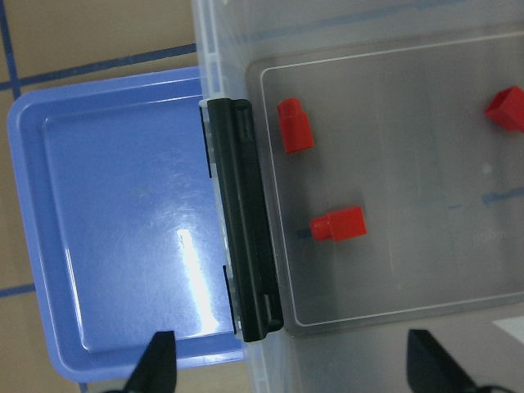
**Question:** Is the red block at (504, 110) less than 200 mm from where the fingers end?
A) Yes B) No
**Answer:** B)

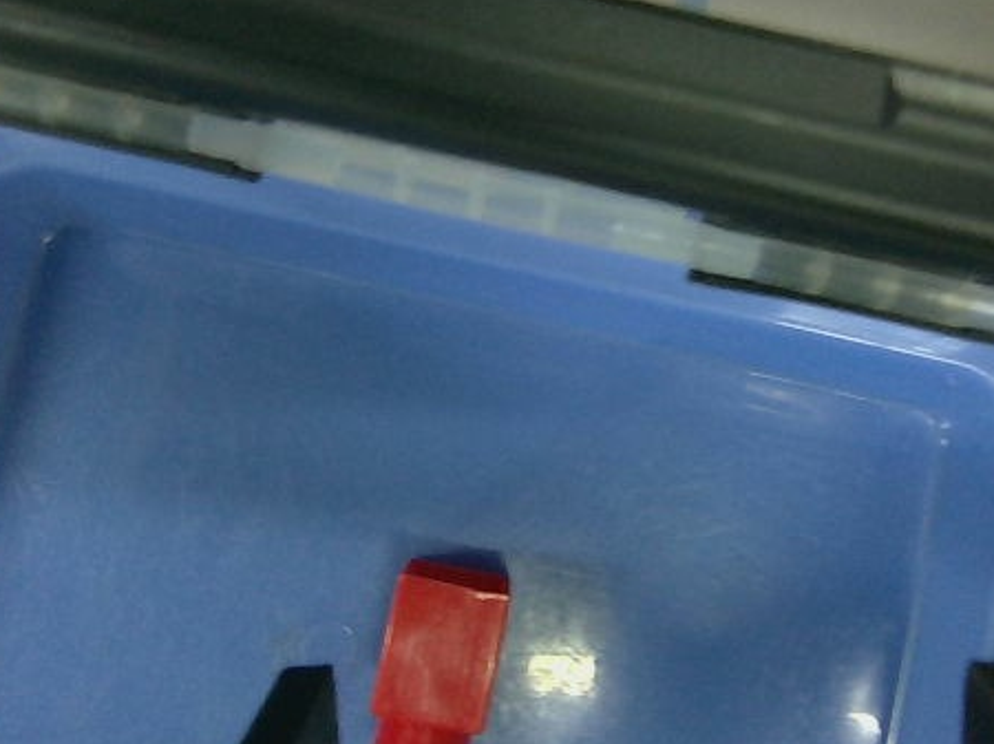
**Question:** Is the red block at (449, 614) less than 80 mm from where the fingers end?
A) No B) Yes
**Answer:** A)

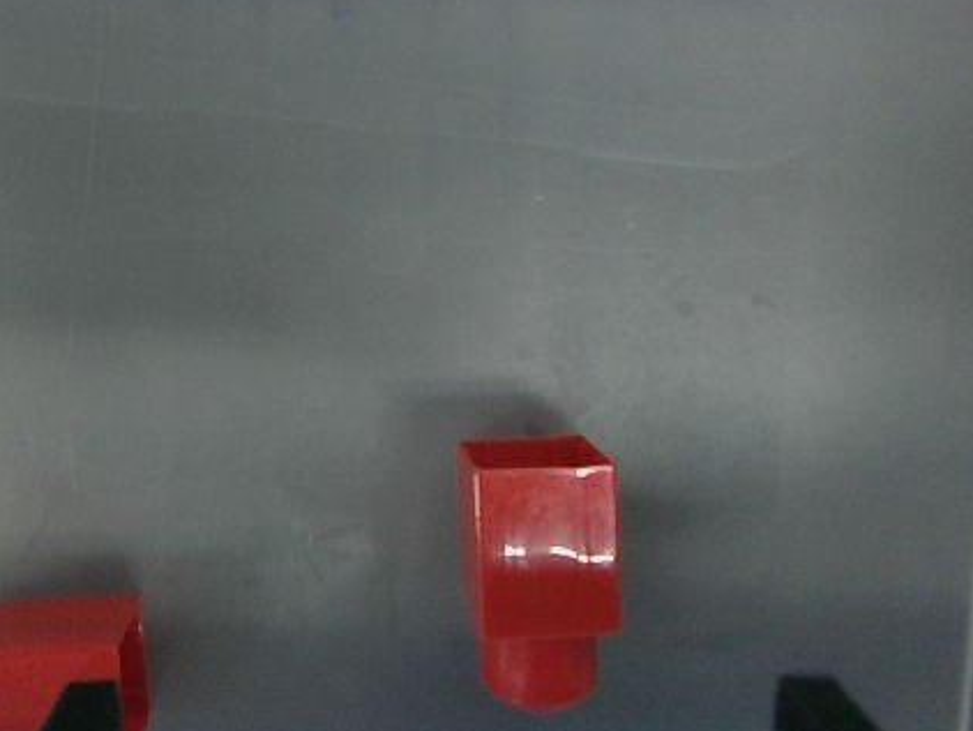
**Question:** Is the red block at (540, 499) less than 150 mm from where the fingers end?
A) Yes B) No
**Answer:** A)

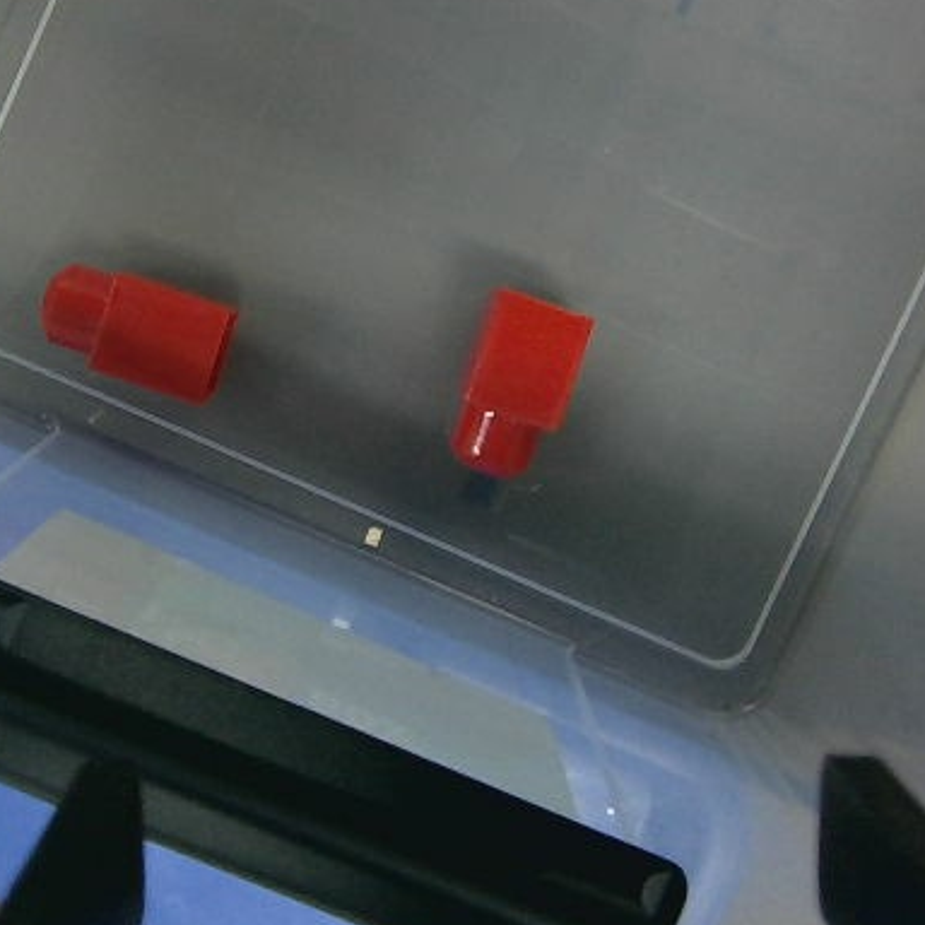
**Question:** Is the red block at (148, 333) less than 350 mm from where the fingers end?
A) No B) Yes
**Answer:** B)

